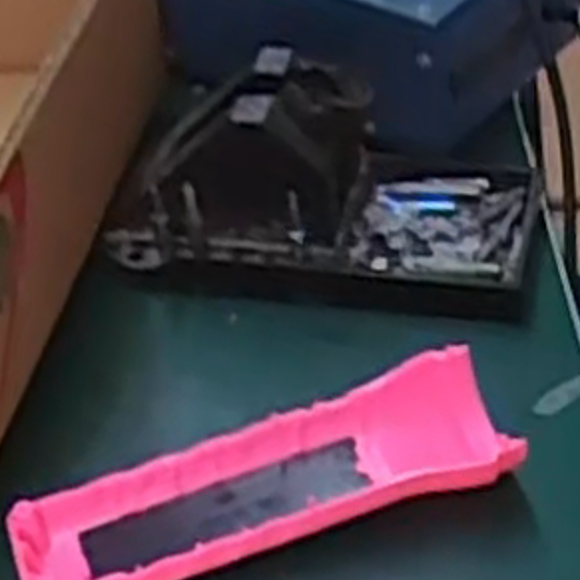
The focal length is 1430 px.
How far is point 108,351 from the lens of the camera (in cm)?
51.7

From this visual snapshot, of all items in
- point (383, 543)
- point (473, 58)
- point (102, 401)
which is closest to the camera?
point (383, 543)

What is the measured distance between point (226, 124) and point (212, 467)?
0.122 m

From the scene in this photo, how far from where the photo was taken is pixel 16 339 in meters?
0.467

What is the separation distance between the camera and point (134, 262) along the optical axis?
544mm

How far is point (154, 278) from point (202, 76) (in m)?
0.135

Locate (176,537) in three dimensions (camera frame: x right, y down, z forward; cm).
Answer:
(-3.6, 7.8, 45.2)

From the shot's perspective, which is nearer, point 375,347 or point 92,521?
point 92,521

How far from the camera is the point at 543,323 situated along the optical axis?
0.511 m

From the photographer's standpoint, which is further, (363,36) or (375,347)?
(363,36)

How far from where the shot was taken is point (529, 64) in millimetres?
583

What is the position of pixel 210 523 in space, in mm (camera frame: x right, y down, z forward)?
(-25, 74, 451)

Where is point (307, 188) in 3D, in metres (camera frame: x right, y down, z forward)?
(0.007, -0.036, 0.514)

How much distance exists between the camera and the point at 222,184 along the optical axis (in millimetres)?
519

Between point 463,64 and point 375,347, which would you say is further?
point 463,64

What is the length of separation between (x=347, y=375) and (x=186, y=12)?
0.650ft

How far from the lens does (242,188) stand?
0.519m

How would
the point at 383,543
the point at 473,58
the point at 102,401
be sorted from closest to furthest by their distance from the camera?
1. the point at 383,543
2. the point at 102,401
3. the point at 473,58

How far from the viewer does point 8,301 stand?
0.460m

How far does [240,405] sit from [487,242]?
0.380ft

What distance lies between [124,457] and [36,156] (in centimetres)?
10.1

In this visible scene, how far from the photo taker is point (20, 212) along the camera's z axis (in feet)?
1.524

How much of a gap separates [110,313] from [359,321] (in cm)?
9.1
